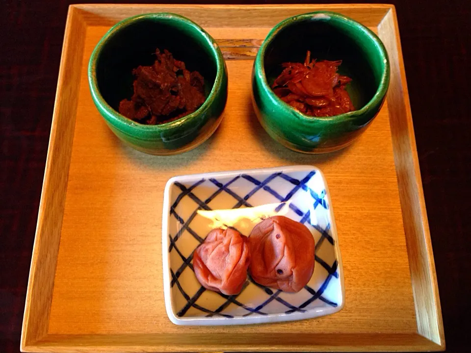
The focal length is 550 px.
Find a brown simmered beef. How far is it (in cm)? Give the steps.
Pixel: (163, 91)
Edges: (119, 112), (200, 74)
Apparent span = √((200 - 119)² + (112 - 74)²) = 89 px
Physical span ≈ 5.3 cm
Distance = focal length · physical span / apparent span = 550 · 5.3 / 89 = 32.8 cm
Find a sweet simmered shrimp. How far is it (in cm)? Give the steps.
Pixel: (314, 88)
Edges: (277, 77), (351, 100)
Apparent span = √((351 - 277)² + (100 - 77)²) = 77 px
Physical span ≈ 4.5 cm
Distance = focal length · physical span / apparent span = 550 · 4.5 / 77 = 32.1 cm
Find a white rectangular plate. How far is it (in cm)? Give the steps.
Pixel: (243, 214)
Edges: (163, 246), (337, 240)
Apparent span = √((337 - 163)² + (246 - 240)²) = 174 px
Physical span ≈ 9.7 cm
Distance = focal length · physical span / apparent span = 550 · 9.7 / 174 = 30.7 cm
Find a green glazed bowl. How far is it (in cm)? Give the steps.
Pixel: (142, 52)
Edges: (118, 22), (201, 143)
Apparent span = √((201 - 118)² + (143 - 22)²) = 147 px
Physical span ≈ 8.4 cm
Distance = focal length · physical span / apparent span = 550 · 8.4 / 147 = 31.4 cm
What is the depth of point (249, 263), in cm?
30.2
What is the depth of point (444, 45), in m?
0.401
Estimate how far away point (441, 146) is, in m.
0.372
